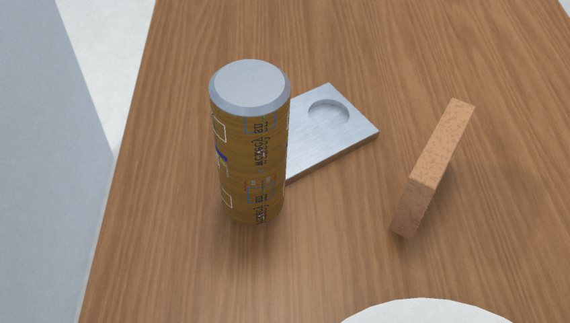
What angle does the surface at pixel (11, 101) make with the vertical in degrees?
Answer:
0
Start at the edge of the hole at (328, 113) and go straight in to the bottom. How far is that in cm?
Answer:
0.6
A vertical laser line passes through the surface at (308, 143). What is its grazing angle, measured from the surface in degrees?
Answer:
90
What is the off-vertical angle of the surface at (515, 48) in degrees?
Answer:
90
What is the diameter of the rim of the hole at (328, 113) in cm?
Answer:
4.0
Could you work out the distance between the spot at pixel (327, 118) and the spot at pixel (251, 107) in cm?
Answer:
18.7
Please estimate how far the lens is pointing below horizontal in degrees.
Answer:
51
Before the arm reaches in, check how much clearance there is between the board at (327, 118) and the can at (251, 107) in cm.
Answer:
0.4
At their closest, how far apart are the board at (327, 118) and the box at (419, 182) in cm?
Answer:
4.8
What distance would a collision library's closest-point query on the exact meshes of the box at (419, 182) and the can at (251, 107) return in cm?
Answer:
8.9
